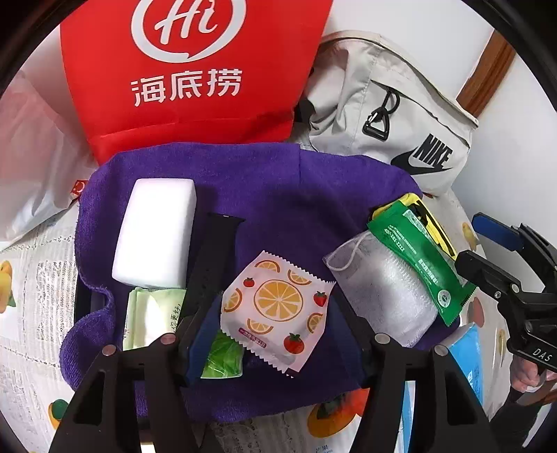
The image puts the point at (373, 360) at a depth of 0.067 m.
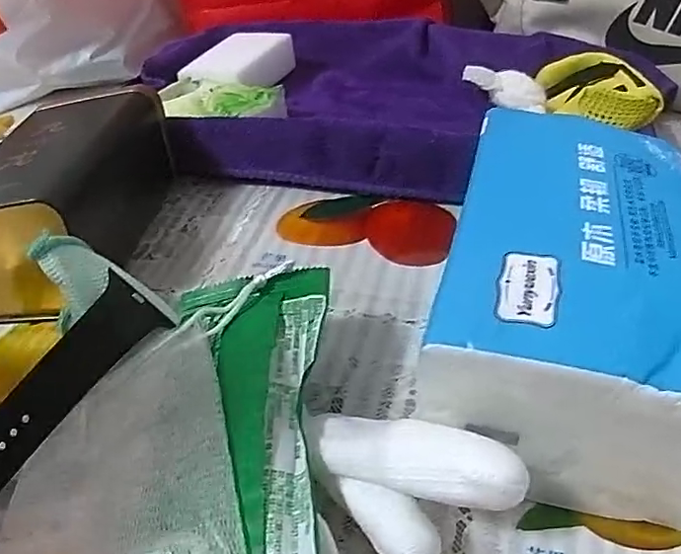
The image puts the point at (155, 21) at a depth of 0.516 m.
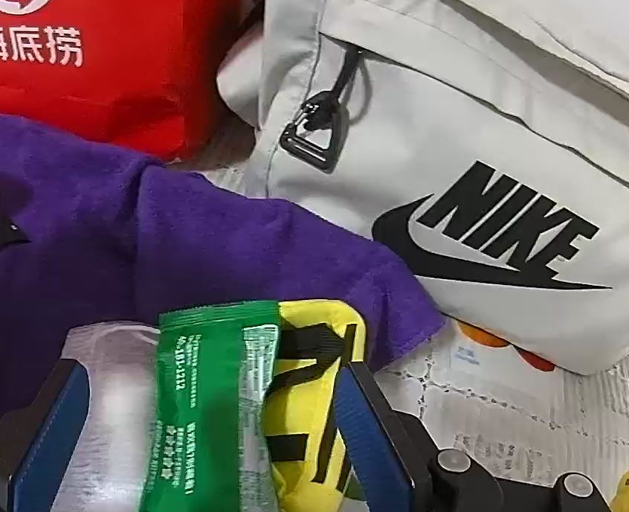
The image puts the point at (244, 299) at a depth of 0.230 m.
